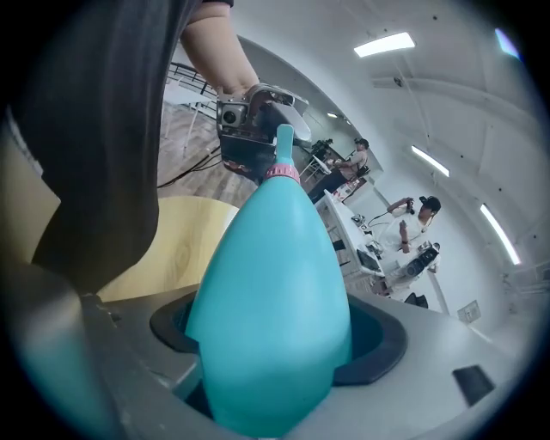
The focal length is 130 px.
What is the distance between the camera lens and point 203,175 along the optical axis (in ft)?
6.402

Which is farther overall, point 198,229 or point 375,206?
point 375,206

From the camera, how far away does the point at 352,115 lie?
3.400 m

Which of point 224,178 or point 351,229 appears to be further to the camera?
point 224,178

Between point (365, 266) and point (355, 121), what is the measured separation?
5.152 meters

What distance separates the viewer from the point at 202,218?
46.7 cm

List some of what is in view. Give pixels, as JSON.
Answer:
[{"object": "pink collar", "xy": [281, 171]}]

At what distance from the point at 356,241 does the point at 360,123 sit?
495.3 cm

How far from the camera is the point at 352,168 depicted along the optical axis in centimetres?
262.7

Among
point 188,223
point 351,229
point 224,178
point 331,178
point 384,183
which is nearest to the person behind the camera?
point 188,223

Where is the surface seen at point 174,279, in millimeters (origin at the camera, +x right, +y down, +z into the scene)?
(-275, 169, 298)

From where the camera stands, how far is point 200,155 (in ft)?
7.444

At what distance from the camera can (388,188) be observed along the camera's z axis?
187.57 inches

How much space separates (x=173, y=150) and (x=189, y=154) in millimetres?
317

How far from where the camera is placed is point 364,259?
1.010m

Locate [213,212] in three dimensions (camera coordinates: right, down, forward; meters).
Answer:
(-0.246, -0.029, 0.516)

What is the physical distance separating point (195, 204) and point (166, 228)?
0.506 ft

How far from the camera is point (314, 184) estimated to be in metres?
5.228
